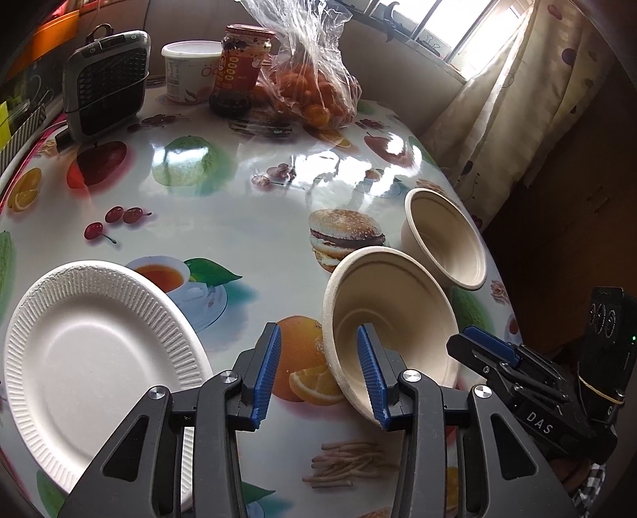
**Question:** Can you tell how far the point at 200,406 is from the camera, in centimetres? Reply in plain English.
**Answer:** Looking through the camera, the point at 200,406 is about 6.0 centimetres away.

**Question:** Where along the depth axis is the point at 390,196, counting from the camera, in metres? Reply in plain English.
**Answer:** The point at 390,196 appears at a camera distance of 0.315 metres.

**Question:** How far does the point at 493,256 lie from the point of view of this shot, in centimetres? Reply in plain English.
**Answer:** From the viewpoint of this photo, the point at 493,256 is 84.6 centimetres away.

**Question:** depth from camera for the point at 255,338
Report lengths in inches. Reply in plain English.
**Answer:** In camera coordinates, the point at 255,338 has a depth of 6.5 inches.

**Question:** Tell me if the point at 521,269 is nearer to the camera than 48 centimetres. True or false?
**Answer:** false

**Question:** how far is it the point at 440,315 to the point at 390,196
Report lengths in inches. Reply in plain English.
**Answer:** A straight line from the point at 440,315 to the point at 390,196 would be 7.4 inches long.

